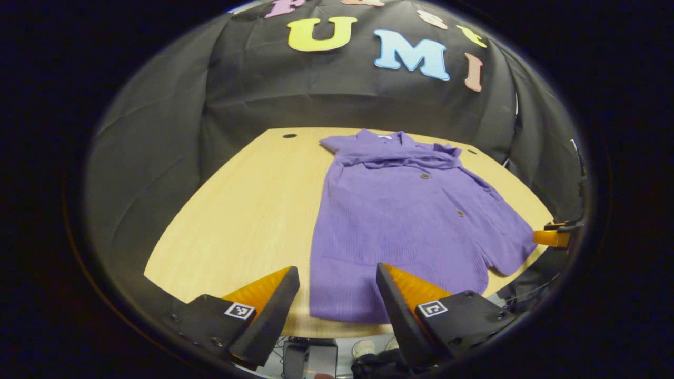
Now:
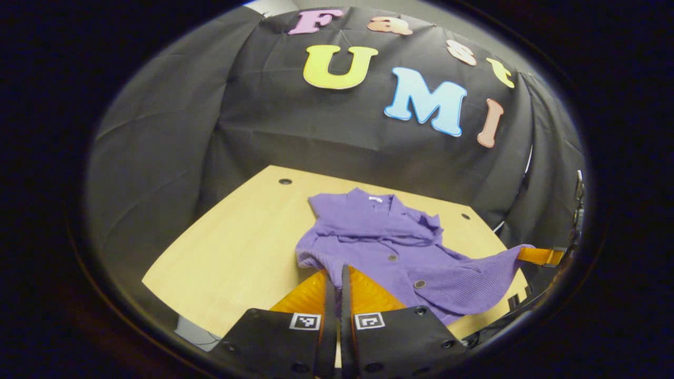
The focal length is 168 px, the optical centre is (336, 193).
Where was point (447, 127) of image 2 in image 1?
[435, 72]
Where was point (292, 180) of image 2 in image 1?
[296, 134]
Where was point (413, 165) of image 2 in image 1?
[411, 108]
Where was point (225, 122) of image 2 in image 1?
[214, 103]
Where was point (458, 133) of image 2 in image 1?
[446, 78]
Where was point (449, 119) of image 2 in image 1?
[436, 67]
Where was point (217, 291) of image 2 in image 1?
[242, 243]
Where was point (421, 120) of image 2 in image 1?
[410, 68]
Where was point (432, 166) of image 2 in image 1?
[429, 108]
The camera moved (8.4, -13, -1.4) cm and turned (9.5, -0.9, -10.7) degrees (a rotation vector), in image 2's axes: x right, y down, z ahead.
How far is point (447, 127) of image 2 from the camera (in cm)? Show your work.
Same point in image 1: (435, 72)
Lens distortion: too large to triangulate
Estimated depth ≈ 61.2 cm
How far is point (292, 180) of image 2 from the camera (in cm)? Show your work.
Same point in image 1: (296, 134)
Lens distortion: too large to triangulate
Estimated depth ≈ 74.6 cm
